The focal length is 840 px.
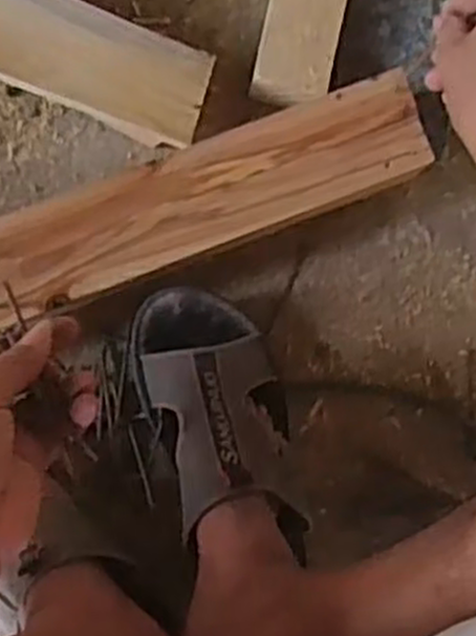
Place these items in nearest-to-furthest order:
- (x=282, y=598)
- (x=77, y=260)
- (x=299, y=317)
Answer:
(x=282, y=598)
(x=77, y=260)
(x=299, y=317)

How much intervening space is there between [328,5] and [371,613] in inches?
17.30

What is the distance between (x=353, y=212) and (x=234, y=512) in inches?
10.57

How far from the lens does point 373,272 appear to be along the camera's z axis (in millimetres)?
683

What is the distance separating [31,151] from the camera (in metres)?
0.66

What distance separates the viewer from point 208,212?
61.5 cm

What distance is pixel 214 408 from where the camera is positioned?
580mm

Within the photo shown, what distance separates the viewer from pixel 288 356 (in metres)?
0.67

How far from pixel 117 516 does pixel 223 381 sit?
0.462ft

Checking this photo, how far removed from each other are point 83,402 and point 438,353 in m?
0.35

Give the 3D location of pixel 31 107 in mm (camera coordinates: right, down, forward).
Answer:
(-160, -162, 662)

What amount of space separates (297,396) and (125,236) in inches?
7.33

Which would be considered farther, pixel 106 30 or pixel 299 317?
pixel 299 317

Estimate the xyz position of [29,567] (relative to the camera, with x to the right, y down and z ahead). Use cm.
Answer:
(-13.7, 16.4, 53.9)

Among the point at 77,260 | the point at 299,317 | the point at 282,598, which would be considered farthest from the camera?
the point at 299,317

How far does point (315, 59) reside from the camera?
646 mm

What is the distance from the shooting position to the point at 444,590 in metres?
0.46

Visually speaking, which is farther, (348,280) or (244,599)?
(348,280)

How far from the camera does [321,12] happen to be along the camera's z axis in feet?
2.14

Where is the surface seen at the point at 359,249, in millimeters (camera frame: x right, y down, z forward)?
(97, -54, 683)

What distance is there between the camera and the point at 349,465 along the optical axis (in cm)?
64.9

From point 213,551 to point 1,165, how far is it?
337 millimetres

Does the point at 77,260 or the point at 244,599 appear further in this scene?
the point at 77,260
